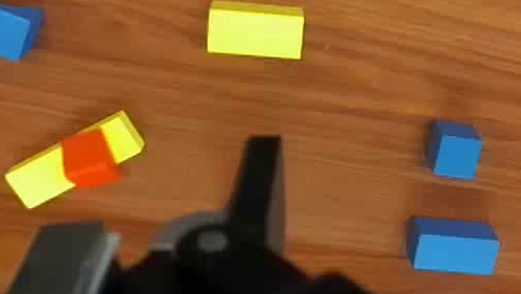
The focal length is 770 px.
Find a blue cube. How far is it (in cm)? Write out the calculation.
Position in the image: (454, 150)
Edges: (450, 178), (457, 123)
Apparent span = sqrt((457 - 450)^2 + (178 - 123)^2) = 55 px
True span: about 3.8 cm
Distance = focal length * true span / apparent span = 770 * 3.8 / 55 = 53.2 cm
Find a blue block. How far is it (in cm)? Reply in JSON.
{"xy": [454, 247], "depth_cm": 53.9}
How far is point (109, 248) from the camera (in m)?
0.110
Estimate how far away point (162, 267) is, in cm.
11.3
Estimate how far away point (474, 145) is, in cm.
51.6
